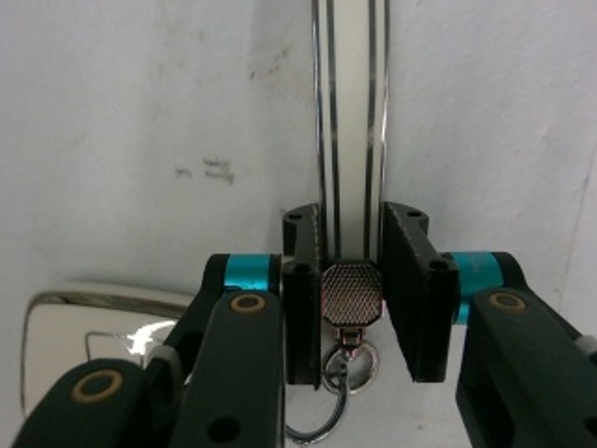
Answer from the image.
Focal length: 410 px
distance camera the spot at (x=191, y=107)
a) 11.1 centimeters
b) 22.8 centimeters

a

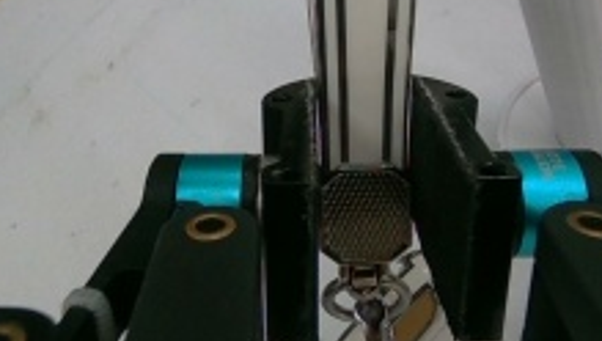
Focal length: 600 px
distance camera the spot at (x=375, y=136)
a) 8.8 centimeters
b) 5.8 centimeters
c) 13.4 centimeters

a

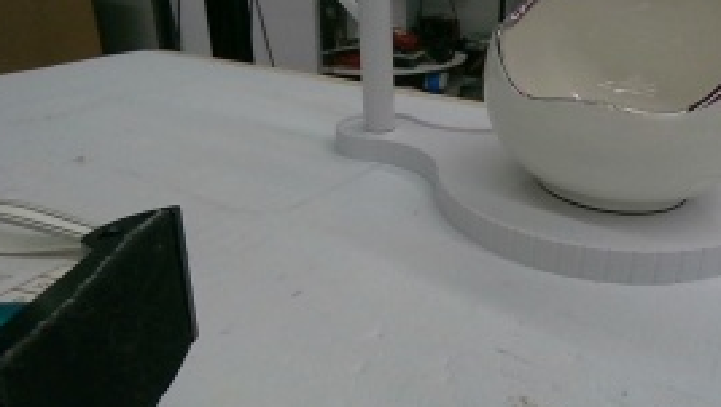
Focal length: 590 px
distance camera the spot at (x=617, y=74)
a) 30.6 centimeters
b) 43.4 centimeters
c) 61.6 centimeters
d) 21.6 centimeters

a

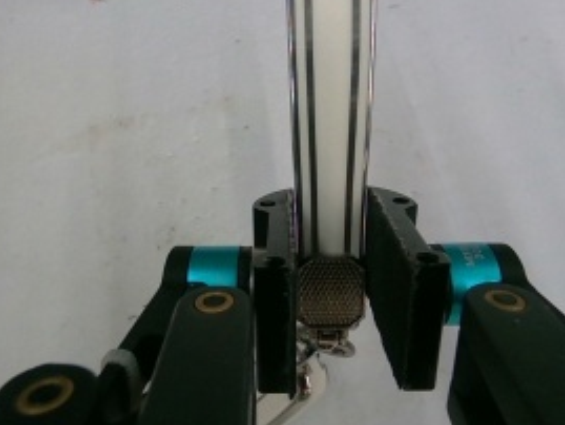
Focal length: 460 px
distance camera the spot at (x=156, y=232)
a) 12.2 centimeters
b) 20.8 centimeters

b

